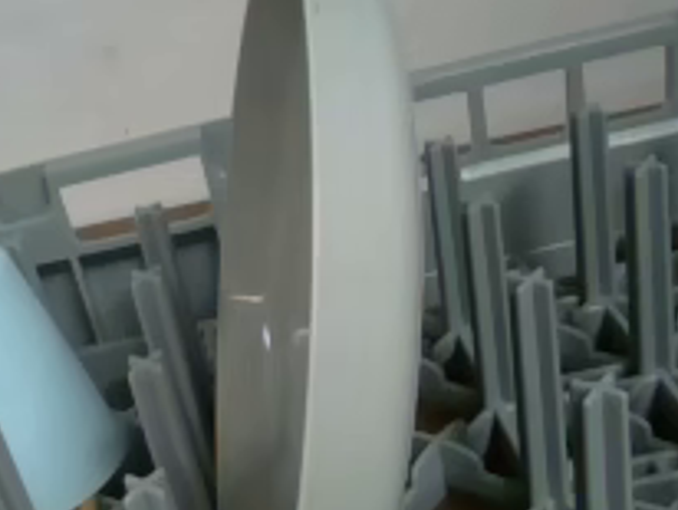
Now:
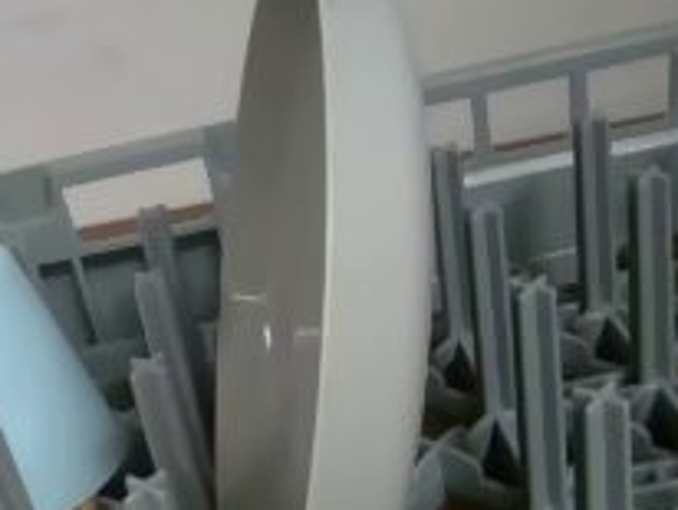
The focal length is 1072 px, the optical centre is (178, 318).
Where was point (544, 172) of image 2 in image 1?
[541, 165]
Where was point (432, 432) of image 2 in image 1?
[430, 427]
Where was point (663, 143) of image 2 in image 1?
[660, 133]
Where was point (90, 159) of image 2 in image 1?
[86, 159]
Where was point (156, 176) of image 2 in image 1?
[152, 174]
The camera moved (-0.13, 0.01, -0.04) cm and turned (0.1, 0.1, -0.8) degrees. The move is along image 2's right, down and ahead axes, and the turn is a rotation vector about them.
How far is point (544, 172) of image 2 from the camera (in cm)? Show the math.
Match in image 1: (541, 165)
Lens distortion: small
With the camera's turn undone = (541, 165) rotated by (-0.1, -0.1, 0.8) degrees = (541, 172)
Parallax in x = 541 − 544 = -3 px, too small to triangulate
Estimated depth ≈ 43.3 cm
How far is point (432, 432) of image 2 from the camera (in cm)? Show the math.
Match in image 1: (430, 427)
Lens distortion: small
With the camera's turn undone = (430, 427) rotated by (-0.1, -0.1, 0.8) degrees = (427, 432)
Parallax in x = 427 − 432 = -5 px, too small to triangulate
Estimated depth ≈ 38.0 cm
